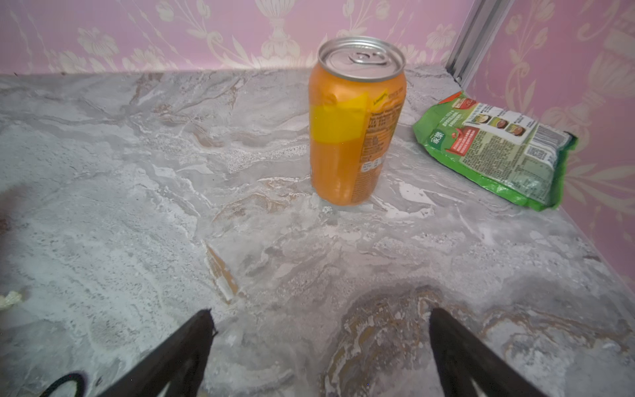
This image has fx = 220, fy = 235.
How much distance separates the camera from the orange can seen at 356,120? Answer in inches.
about 5.3 inches
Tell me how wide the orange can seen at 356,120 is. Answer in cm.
about 5.9 centimetres
